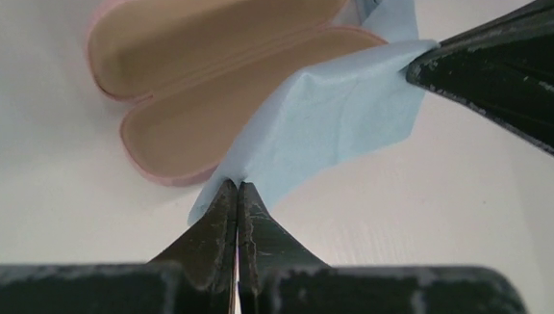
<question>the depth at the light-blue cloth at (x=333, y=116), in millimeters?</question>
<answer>Roughly 190 mm</answer>
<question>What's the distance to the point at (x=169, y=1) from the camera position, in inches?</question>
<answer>Roughly 7 in</answer>
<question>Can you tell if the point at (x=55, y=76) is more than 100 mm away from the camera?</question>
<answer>Yes</answer>
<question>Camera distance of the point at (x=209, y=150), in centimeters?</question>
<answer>Roughly 20 cm</answer>
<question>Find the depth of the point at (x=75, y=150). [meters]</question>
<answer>Roughly 0.20 m</answer>
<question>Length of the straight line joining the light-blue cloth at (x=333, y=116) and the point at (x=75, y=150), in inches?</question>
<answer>Roughly 5 in</answer>
